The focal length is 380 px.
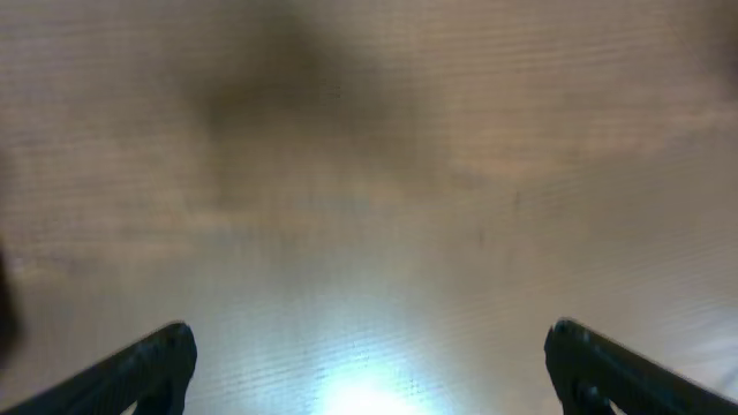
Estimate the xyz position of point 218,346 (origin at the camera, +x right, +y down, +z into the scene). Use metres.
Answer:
(-0.094, 0.085, 0.228)

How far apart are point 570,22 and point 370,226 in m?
0.224

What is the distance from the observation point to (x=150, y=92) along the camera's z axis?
22.9cm

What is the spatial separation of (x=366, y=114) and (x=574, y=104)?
16.4 centimetres

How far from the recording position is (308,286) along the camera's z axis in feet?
0.788

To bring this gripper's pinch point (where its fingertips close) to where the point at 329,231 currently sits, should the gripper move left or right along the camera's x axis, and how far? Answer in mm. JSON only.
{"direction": "left", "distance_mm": 27}

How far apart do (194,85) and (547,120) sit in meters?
0.248

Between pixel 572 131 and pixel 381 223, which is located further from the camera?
pixel 572 131

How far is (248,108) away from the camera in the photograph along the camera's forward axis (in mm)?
240

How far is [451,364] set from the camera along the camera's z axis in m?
0.255

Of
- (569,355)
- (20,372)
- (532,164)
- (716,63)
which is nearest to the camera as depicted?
(569,355)

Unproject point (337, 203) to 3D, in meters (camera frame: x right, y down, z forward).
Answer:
(-0.023, -0.003, 0.247)

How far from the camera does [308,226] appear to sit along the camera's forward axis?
9.55 inches

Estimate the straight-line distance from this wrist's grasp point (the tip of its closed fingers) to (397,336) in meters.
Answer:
0.163

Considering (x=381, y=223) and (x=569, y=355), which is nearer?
(x=569, y=355)

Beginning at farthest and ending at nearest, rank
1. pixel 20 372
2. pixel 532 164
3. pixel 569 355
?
1. pixel 532 164
2. pixel 20 372
3. pixel 569 355

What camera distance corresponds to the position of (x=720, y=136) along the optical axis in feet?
1.020

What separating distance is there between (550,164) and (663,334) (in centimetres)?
16.2

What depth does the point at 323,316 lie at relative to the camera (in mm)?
241

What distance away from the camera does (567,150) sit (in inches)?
11.10

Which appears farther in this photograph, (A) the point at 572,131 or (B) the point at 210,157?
(A) the point at 572,131

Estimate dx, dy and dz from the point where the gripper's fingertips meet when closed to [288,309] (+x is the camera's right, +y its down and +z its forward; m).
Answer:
(-0.052, 0.030, 0.142)

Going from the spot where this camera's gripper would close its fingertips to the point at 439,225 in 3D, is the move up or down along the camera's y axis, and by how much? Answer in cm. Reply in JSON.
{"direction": "up", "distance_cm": 2.2}

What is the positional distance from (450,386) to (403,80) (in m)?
0.213

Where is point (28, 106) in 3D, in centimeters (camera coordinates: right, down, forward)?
(-20.0, -5.9, 21.6)

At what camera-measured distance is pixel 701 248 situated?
0.301 metres

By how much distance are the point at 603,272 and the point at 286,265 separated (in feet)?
0.770
